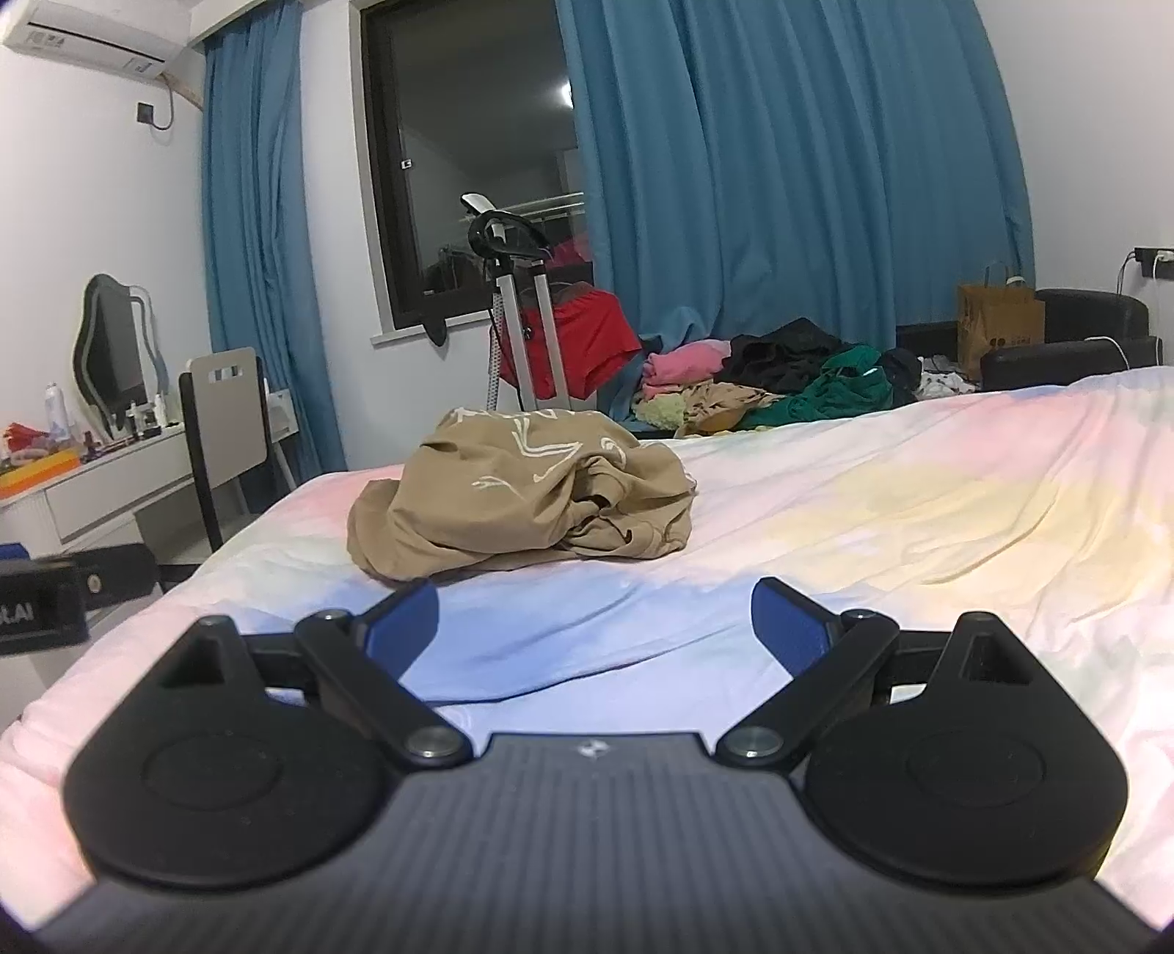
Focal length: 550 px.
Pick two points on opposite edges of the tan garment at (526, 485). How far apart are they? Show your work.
Actual span ≈ 31.9 cm
Endpoints: (356, 501), (683, 472)
Span in pixels = sqrt((683 - 356)^2 + (501 - 472)^2) = 328 px
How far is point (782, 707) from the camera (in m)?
0.07
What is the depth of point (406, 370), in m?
1.84
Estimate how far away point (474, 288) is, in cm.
178.5
